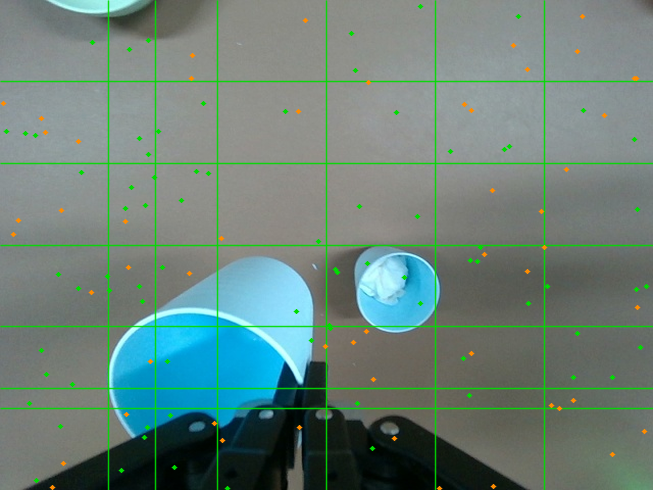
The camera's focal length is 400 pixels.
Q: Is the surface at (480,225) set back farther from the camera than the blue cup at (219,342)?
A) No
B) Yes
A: B)
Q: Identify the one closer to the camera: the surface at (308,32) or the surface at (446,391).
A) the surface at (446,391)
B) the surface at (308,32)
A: B)
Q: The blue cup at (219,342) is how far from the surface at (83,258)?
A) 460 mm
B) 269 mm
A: B)
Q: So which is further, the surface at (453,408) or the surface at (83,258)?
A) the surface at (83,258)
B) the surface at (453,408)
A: B)
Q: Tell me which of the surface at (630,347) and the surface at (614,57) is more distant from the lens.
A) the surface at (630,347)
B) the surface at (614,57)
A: A)
